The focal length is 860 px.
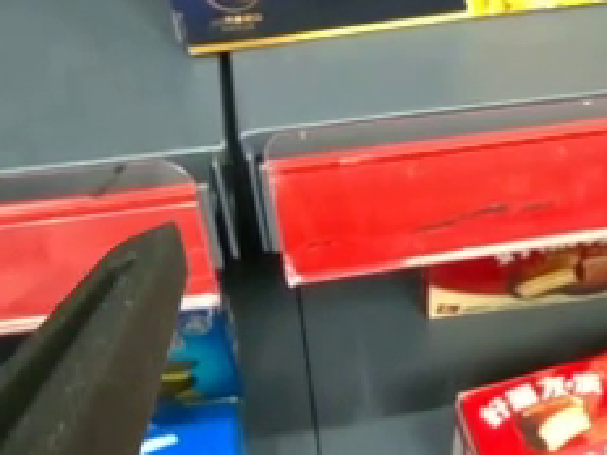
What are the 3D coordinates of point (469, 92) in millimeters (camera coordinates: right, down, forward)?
(49, -39, 247)

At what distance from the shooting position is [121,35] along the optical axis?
310 millimetres

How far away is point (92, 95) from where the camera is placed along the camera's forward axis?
29.1 centimetres

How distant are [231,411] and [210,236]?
10.49 inches

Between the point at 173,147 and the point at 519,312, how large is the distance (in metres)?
0.433

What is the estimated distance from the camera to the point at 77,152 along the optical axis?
27.3 cm

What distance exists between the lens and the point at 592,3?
266 millimetres

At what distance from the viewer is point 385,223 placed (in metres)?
0.247

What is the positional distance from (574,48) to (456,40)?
3.6cm

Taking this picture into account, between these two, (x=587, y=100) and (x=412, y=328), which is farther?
(x=412, y=328)

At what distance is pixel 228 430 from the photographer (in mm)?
484

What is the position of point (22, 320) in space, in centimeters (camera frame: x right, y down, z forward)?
(-7.7, 2.7, 25.5)

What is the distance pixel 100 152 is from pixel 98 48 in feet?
0.177

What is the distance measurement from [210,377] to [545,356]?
0.793 ft

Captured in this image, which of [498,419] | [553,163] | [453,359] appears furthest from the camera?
[453,359]

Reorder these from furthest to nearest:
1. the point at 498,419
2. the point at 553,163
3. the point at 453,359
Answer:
1. the point at 453,359
2. the point at 498,419
3. the point at 553,163

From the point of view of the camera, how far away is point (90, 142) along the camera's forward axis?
0.901ft

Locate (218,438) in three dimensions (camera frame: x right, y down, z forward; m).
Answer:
(-0.045, 0.117, 0.481)

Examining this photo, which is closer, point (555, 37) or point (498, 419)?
point (555, 37)

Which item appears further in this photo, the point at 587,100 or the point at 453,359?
the point at 453,359

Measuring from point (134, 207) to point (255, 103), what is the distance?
45 mm

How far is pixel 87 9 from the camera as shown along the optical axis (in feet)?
1.060

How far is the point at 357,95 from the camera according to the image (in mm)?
250
